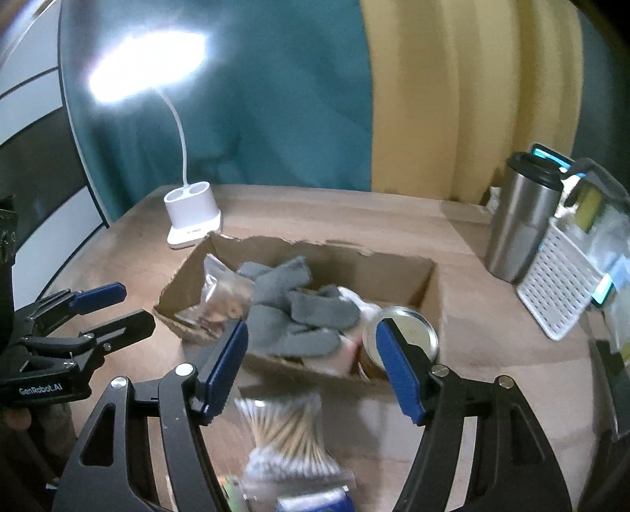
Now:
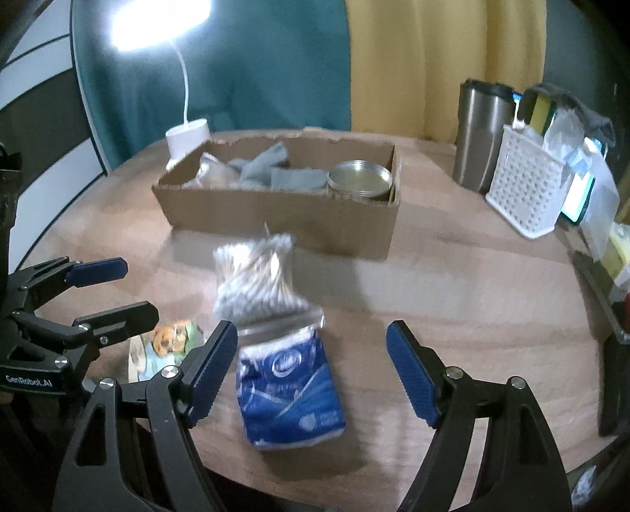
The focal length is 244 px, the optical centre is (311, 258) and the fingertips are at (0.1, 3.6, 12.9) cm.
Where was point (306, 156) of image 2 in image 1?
[329, 264]
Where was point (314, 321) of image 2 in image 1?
[345, 483]
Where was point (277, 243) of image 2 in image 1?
[305, 405]
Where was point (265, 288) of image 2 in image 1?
[298, 458]
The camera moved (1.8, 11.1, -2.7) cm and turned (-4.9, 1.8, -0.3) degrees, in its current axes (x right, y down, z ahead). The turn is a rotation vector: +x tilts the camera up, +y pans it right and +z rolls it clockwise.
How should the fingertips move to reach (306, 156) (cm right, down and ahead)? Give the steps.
In image 1: (329, 264)
Lens distortion: too large to triangulate
Estimated depth ≈ 27.7 cm
Right of the camera ≈ -0.6 cm
Down from the camera ≈ -12.4 cm
From the fingertips = (right, down, depth) - fingertips = (-0.6, -12.4, 27.7) - (0.1, 3.6, 12.9) = (-0.7, -16.0, 14.8) cm
If I closed now, would that point be between the fingertips? no
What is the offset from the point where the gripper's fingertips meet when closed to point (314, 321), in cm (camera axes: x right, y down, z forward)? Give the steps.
In image 1: (345, 483)
Lens distortion: too large to triangulate
Estimated depth ≈ 16.3 cm
Right of the camera = (x - centre x) × depth / focal length = (314 - 311) × 16.3 / 244 = 0.2 cm
Down from the camera = (y - centre y) × depth / focal length = (321 - 258) × 16.3 / 244 = 4.2 cm
From the fingertips = (right, down, depth) - fingertips = (0.2, 4.2, 16.3) - (0.1, 3.6, 12.9) = (0.1, 0.6, 3.4) cm
If I closed now, would that point be between the fingertips? no
